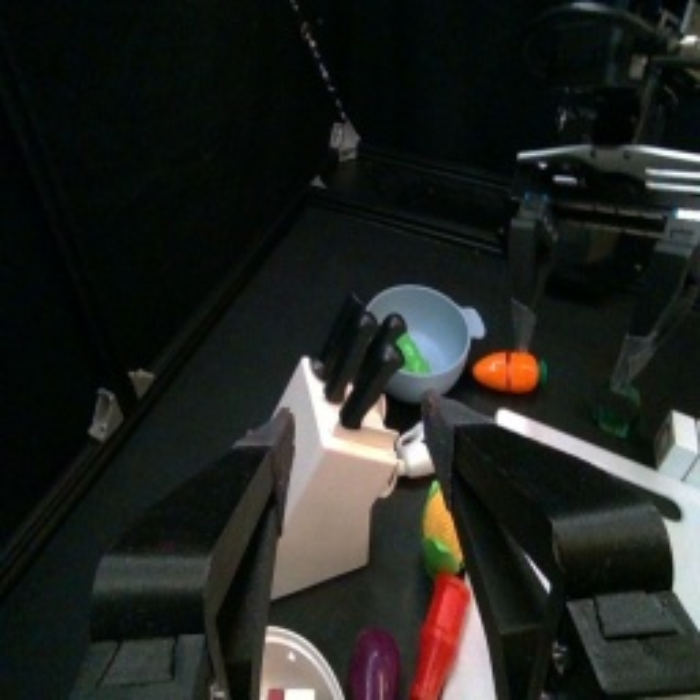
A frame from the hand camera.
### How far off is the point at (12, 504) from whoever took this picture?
The point at (12, 504) sits about 35.9cm away.

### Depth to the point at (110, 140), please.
The camera is 39.6cm from the point at (110, 140).

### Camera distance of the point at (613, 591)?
Depth: 7.1cm.

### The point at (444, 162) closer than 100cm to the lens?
Yes

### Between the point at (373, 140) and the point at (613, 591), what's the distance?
Looks like 89.9cm.

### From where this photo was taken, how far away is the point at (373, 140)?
Around 89.3cm.

